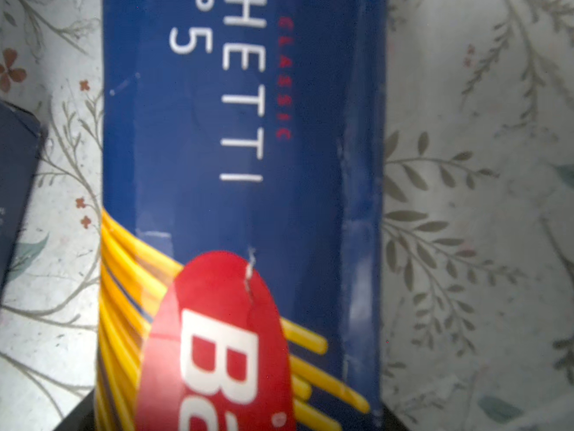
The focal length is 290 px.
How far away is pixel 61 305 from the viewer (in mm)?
91

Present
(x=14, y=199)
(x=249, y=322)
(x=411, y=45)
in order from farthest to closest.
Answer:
(x=411, y=45) > (x=14, y=199) > (x=249, y=322)

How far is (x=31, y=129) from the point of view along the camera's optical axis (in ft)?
0.275

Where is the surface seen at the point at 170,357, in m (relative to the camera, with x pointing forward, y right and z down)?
(0.052, -0.022, 0.026)

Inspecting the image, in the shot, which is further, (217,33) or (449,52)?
(449,52)

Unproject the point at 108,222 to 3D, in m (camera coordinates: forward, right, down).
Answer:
(0.055, -0.037, 0.001)

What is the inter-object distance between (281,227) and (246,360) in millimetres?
25

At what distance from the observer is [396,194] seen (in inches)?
4.07

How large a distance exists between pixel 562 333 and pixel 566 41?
8.4cm

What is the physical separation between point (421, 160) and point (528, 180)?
32 mm

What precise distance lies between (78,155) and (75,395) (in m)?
0.081

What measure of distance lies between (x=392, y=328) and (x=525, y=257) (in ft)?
0.150

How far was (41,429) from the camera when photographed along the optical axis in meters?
0.088

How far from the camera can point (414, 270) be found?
0.339 feet

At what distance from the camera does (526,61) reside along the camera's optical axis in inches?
4.27

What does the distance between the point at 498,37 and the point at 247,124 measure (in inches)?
3.72

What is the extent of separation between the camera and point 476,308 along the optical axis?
0.345ft

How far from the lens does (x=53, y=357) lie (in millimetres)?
90

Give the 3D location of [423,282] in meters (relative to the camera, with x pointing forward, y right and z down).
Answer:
(0.104, 0.042, 0.021)

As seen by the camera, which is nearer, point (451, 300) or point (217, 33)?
point (217, 33)

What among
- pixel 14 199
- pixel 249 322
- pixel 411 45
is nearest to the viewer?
pixel 249 322

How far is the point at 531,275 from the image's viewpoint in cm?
10.7
